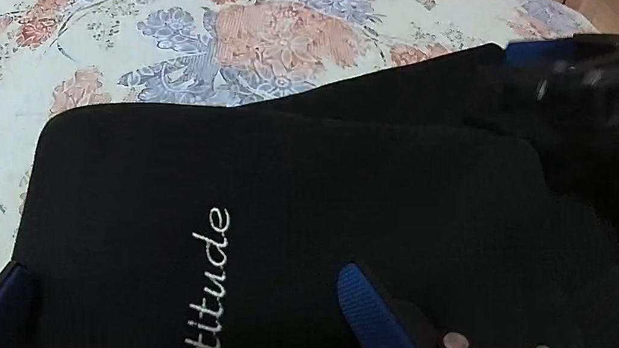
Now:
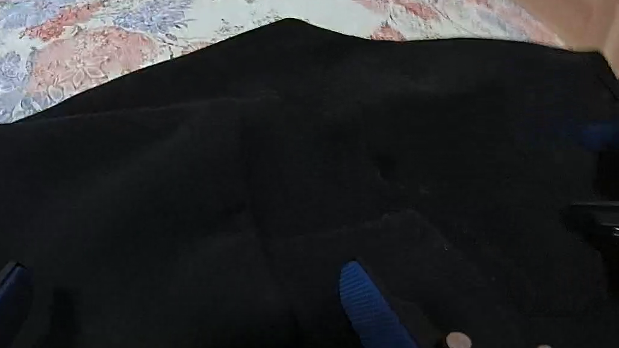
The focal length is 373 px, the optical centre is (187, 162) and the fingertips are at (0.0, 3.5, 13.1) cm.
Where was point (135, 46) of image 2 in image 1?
[338, 33]
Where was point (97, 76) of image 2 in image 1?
[309, 60]
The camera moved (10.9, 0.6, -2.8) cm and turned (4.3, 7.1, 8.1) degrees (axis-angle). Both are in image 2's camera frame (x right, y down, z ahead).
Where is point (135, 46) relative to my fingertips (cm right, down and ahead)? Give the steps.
In image 1: (338, 33)
Lens distortion: too large to triangulate
Estimated depth ≈ 29.5 cm
Right of the camera ≈ -4.3 cm
Down from the camera ≈ -9.6 cm
Offset = (right, down, depth) - fingertips = (-4.3, -9.6, 29.5) - (0.0, 3.5, 13.1) = (-4.3, -13.1, 16.4) cm
Is that point where the fingertips would close? no
